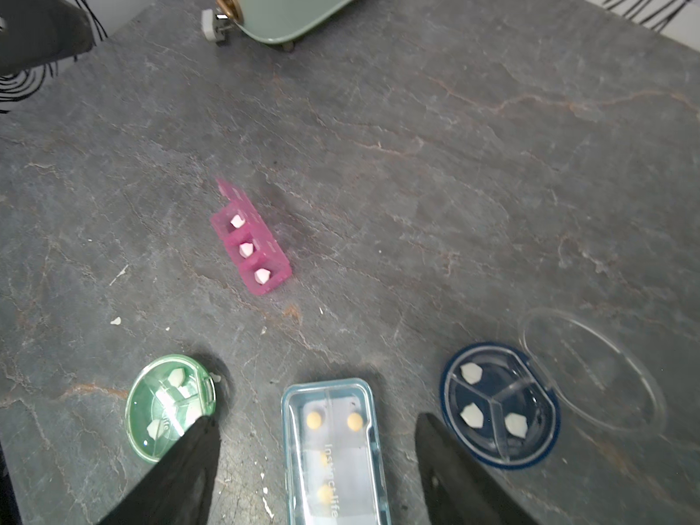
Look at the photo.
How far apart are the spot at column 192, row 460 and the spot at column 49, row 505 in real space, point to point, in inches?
Estimated: 11.3 in.
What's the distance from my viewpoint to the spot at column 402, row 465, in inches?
About 8.6 in.
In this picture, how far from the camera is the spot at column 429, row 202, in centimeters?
The spot at column 429, row 202 sits about 28.0 cm away.
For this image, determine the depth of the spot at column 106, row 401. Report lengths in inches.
9.3 in or so.
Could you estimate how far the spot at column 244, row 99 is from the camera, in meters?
0.333 m, roughly.
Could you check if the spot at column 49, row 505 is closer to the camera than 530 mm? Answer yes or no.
Yes
